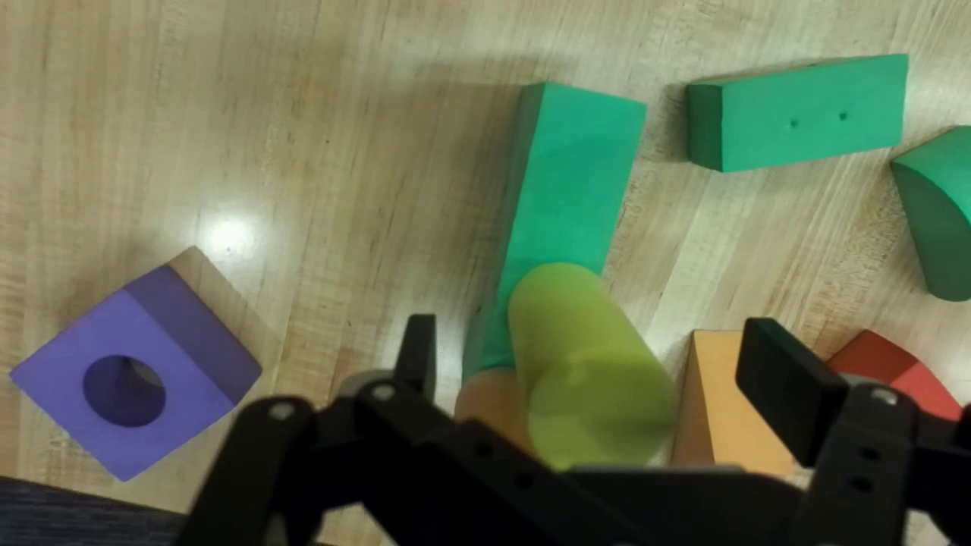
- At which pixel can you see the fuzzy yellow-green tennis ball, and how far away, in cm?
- The camera can't see the fuzzy yellow-green tennis ball from here.
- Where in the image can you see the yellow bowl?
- I can't answer that: there isn't a yellow bowl in the photo.
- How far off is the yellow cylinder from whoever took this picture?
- Maybe 14.2 cm.
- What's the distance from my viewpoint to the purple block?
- Somewhere near 25.7 cm.
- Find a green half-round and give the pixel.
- [941, 211]
